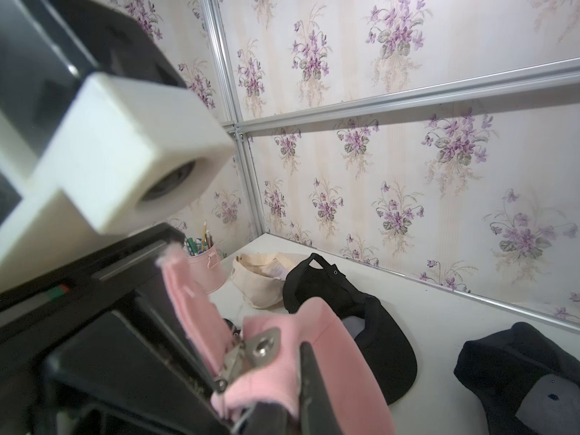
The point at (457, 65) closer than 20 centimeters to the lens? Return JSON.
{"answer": false}

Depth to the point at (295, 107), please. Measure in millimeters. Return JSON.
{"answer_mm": 690}

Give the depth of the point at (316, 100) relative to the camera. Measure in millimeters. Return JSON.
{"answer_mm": 641}

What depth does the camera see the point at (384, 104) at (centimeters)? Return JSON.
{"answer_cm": 48.8}

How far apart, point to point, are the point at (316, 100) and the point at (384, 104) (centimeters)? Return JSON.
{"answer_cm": 20.9}

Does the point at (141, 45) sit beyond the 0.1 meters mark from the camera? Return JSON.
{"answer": false}

